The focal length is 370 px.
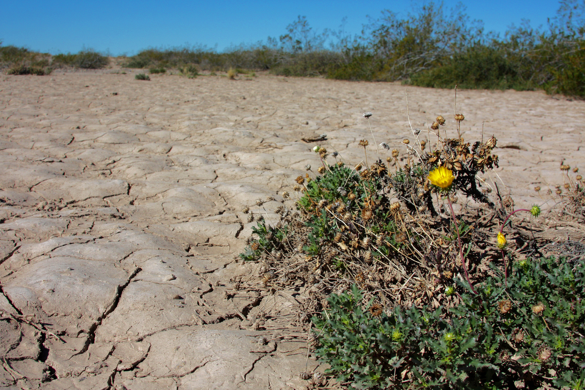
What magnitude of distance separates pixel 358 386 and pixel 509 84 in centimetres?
1155

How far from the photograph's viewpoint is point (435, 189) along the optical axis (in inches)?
87.1

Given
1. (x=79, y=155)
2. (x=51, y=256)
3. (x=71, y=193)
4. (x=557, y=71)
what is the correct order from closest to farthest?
(x=51, y=256) < (x=71, y=193) < (x=79, y=155) < (x=557, y=71)

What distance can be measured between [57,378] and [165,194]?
2.06 metres

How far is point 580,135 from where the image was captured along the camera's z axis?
17.1 ft

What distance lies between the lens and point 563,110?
721cm

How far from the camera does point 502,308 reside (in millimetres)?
1485

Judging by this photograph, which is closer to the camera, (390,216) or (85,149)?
(390,216)

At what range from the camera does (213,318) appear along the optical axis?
6.70ft

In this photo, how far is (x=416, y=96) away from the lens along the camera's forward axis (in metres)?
9.38

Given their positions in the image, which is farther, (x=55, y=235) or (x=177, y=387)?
(x=55, y=235)

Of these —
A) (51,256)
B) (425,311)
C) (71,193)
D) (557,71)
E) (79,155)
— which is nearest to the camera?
(425,311)

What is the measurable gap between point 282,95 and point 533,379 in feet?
28.0

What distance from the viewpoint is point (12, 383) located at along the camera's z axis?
1.46m

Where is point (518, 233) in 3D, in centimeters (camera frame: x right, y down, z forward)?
(136, 23, 225)

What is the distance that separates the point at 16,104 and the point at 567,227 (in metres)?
8.22

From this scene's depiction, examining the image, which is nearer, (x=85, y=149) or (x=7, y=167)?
(x=7, y=167)

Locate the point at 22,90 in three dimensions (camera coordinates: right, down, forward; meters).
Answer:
(-6.06, -2.35, 8.37)

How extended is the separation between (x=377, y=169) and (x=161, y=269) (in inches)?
58.6

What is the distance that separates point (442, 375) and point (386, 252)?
0.80 m

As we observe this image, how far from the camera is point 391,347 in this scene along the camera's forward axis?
4.60 feet

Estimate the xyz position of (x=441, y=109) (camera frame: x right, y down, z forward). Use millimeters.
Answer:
(2988, -1706, 7469)

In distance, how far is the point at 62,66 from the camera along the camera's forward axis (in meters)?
15.4
